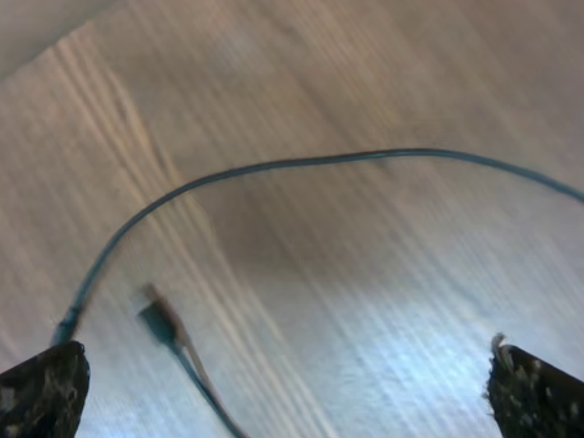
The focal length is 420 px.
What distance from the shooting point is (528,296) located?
10.44 inches

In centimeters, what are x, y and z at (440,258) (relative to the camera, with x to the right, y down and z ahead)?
(9.7, 2.6, 27.2)

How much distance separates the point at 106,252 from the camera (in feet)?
0.958

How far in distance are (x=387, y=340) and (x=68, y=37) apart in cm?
31.6

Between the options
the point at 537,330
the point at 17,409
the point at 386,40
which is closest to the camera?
the point at 17,409

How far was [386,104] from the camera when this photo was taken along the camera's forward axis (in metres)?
0.281

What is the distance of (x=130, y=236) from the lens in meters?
0.291

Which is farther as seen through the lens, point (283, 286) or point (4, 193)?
point (4, 193)

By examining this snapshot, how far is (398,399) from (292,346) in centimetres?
7.6

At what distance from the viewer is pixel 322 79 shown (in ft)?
0.939

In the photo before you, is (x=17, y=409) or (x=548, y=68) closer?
(x=17, y=409)

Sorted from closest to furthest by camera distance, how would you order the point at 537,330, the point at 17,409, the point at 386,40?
the point at 17,409
the point at 537,330
the point at 386,40

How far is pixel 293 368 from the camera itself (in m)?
0.275

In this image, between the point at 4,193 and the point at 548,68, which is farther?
the point at 4,193

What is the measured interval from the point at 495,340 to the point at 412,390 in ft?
0.204

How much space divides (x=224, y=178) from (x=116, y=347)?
0.140 metres

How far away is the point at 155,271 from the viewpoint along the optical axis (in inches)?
11.34

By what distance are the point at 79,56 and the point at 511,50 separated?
306 mm

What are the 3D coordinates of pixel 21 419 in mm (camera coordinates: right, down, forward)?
(-48, 35, 72)

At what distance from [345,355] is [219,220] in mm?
124

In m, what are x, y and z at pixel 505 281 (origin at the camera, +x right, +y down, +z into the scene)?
(0.138, 0.041, 0.267)

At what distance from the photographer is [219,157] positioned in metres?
0.289

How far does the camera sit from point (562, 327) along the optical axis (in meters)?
0.262
